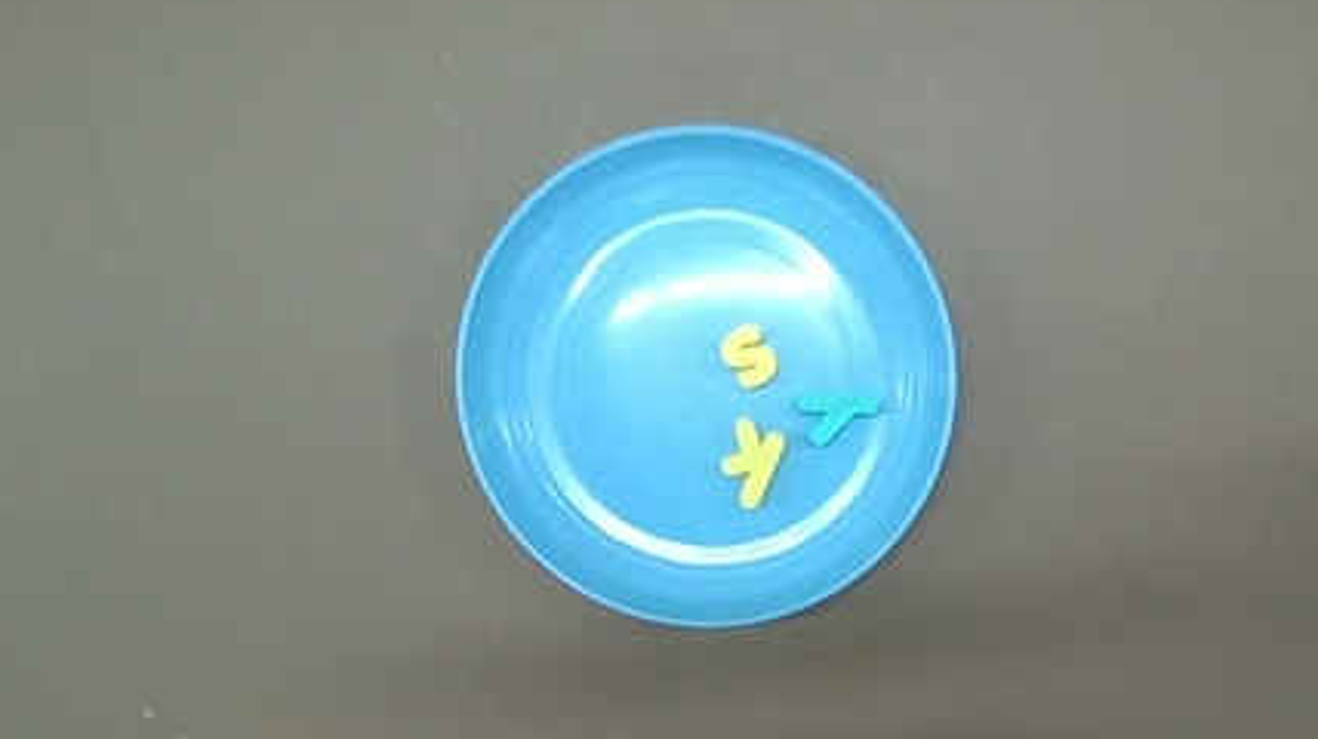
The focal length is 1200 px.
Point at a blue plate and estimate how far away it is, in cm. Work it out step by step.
Position in the image: (534, 472)
Edges: (457, 377), (959, 377)
Size in pixels = 959 - 457 = 502 px
Physical size: about 19.8 cm
Distance = focal length * physical size / size in pixels = 1200 * 19.8 / 502 = 47.3 cm
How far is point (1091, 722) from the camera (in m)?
0.517
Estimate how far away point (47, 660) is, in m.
0.500
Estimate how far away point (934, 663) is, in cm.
51.2
